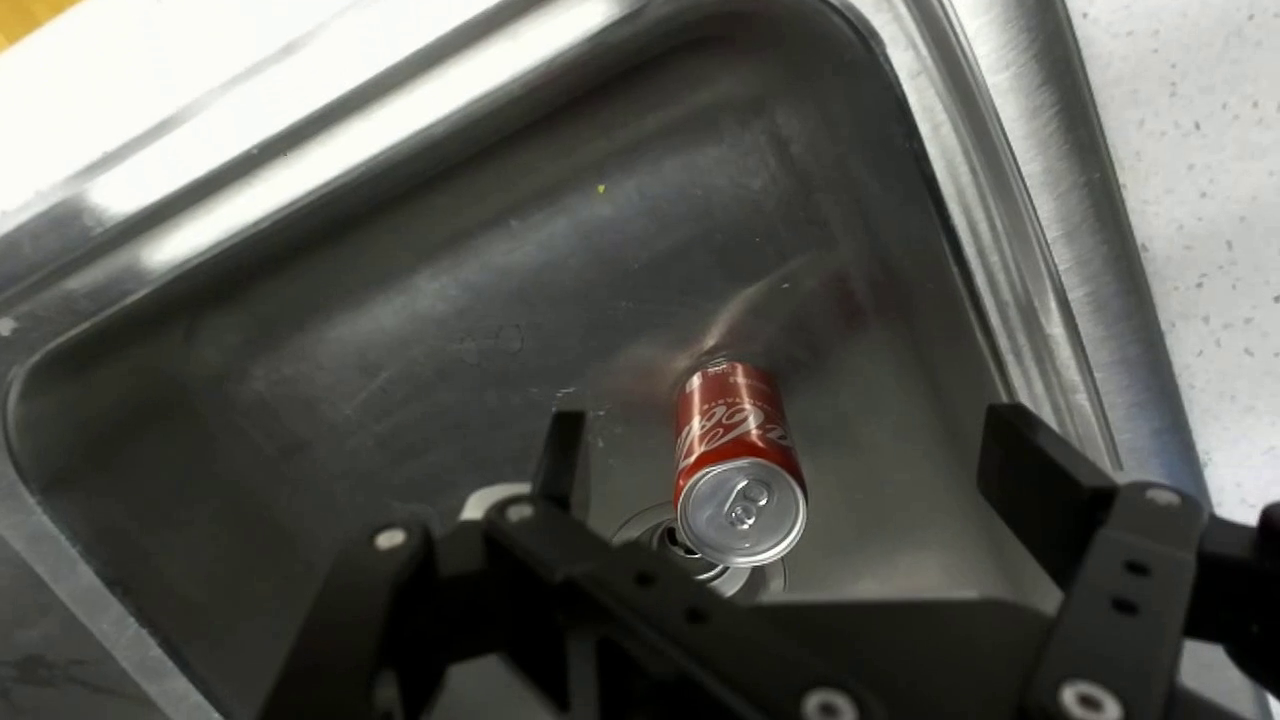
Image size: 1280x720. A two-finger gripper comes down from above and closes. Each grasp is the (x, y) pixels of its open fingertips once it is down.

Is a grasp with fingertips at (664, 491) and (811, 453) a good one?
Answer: Yes

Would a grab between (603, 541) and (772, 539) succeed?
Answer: No

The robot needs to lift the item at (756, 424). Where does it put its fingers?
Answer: [[653, 487], [821, 462]]

